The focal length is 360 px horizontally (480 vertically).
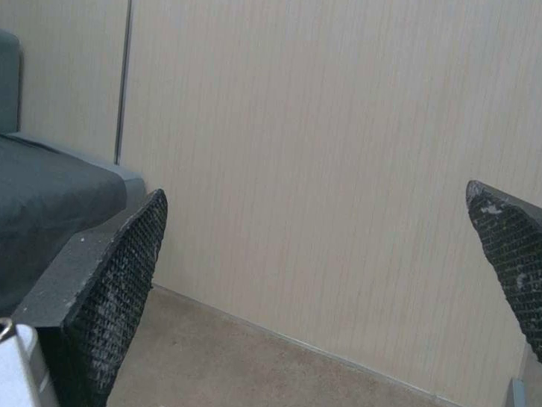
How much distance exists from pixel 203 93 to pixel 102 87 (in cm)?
35.7

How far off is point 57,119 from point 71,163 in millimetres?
263

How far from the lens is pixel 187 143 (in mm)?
1092

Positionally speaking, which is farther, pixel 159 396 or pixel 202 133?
pixel 202 133

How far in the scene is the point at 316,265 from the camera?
1001 mm

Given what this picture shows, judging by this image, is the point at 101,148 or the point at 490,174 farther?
the point at 101,148

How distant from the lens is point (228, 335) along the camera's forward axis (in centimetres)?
102.1

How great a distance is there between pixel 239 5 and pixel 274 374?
73.5 cm

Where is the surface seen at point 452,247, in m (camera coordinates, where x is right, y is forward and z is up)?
(0.449, 0.872, -0.082)

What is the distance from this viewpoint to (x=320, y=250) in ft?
3.255

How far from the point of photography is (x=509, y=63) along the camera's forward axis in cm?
77.7

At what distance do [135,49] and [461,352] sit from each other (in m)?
1.117

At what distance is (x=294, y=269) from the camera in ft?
3.363

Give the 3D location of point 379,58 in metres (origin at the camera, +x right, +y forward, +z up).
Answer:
(0.266, 0.864, 0.264)

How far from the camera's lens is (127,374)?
84.0cm

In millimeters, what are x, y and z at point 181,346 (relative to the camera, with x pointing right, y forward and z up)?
(-227, 941, -274)

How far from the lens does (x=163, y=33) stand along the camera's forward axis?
1.073 metres

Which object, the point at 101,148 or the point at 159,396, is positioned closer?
the point at 159,396

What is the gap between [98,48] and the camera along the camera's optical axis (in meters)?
1.151

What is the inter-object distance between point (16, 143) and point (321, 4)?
946 mm

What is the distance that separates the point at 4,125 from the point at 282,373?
1.083 meters
